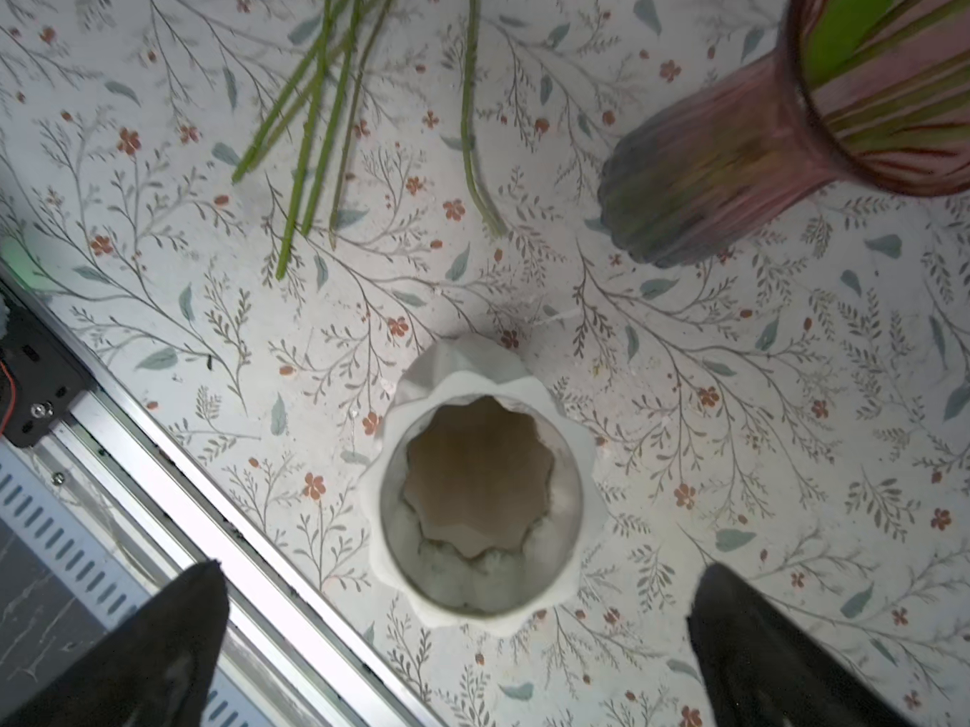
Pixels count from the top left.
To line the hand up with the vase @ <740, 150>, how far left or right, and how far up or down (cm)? 13.5 right, 5.1 up
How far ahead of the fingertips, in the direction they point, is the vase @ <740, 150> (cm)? 17.2
